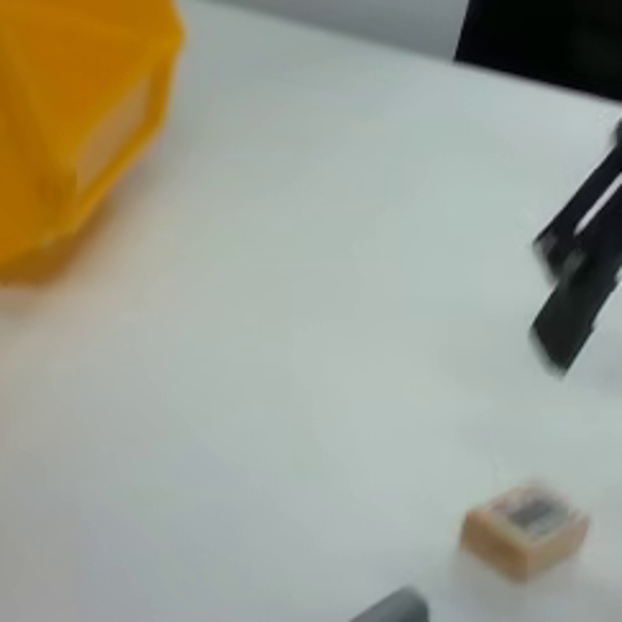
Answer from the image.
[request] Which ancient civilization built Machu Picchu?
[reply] The Inca
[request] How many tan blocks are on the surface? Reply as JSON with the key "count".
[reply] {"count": 1}
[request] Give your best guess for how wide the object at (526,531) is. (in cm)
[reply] 2.7
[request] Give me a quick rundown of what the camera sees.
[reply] A pale, smooth surface fills most of the view, with a yellow-orange angular object at the upper left and a small tan block with a dark marking on top at the lower right. A black jointed-looking part comes in from the right edge, and a grey tip shows at the bottom. The image is somewhat blurry.
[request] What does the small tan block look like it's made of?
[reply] It looks like wood.
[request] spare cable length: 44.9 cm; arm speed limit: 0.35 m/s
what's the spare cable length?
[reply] 44.9 cm
